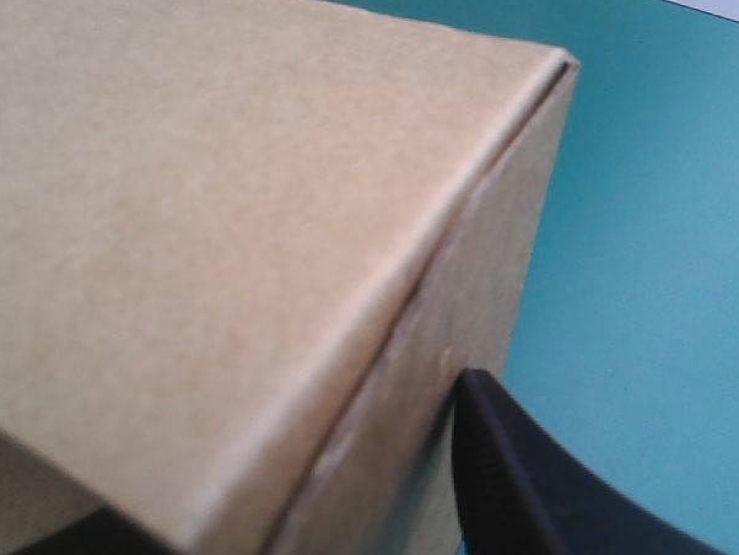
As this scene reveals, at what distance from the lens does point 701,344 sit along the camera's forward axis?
0.26 metres

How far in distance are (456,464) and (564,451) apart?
3.1 centimetres

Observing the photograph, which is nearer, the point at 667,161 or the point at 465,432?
the point at 465,432

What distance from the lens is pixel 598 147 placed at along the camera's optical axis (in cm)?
32.8

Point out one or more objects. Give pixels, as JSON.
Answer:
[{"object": "board", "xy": [222, 206]}]

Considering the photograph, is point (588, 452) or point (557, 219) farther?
point (557, 219)

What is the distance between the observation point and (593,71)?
0.36m

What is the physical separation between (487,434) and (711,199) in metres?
0.27

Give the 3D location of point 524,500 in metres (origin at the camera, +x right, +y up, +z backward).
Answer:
(0.019, -0.028, -0.077)

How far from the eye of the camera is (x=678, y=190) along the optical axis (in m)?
0.31

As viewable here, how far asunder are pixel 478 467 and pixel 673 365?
0.19 meters

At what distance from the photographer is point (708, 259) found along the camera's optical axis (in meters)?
0.29

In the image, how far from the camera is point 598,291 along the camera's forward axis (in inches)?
11.08

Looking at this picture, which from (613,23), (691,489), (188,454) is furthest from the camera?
(613,23)

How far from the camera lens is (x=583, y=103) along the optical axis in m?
0.35

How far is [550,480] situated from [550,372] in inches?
7.42

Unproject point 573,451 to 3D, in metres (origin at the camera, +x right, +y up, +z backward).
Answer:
(0.080, -0.068, -0.243)

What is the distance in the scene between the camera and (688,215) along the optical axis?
300 millimetres
